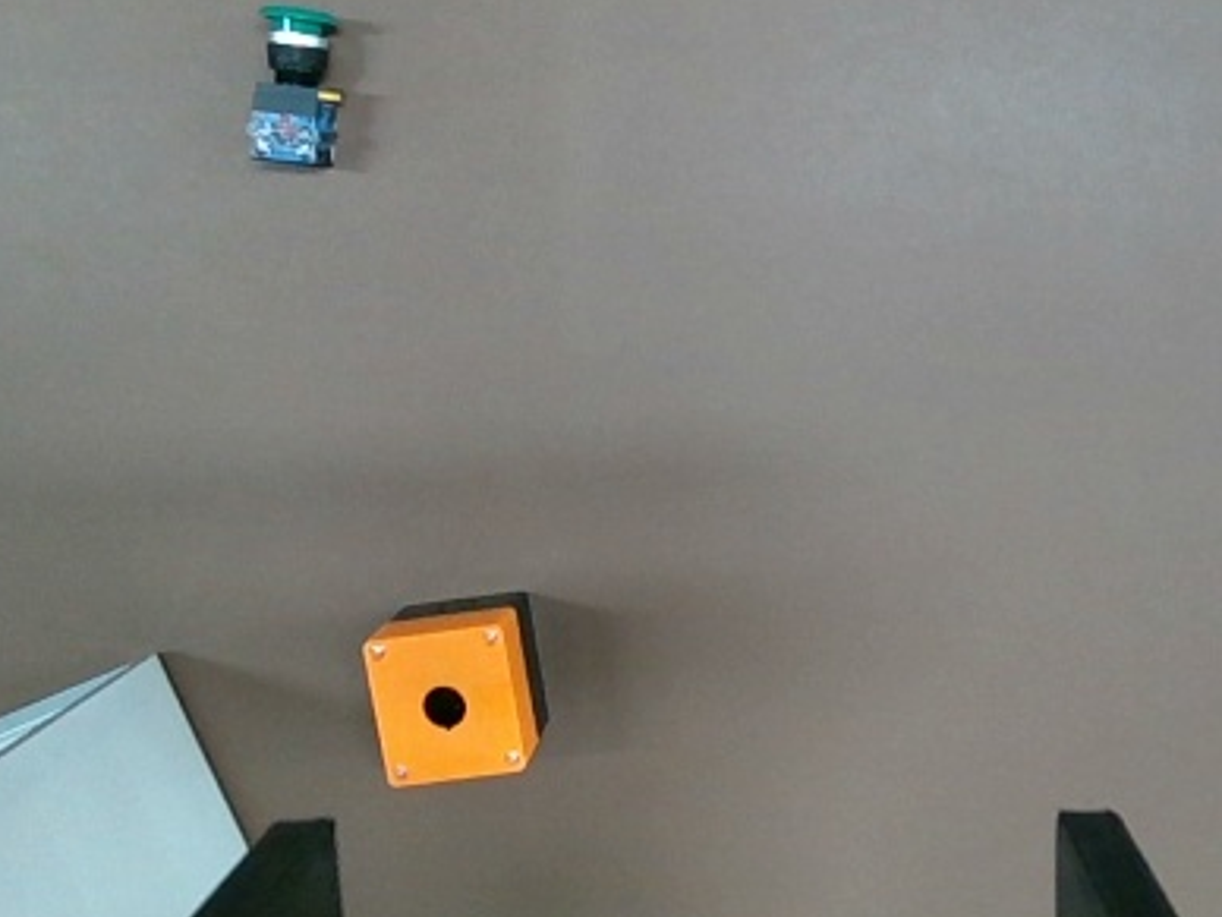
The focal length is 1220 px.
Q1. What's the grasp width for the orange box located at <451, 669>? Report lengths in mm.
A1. around 82 millimeters

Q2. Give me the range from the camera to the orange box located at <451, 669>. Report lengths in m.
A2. around 0.608 meters

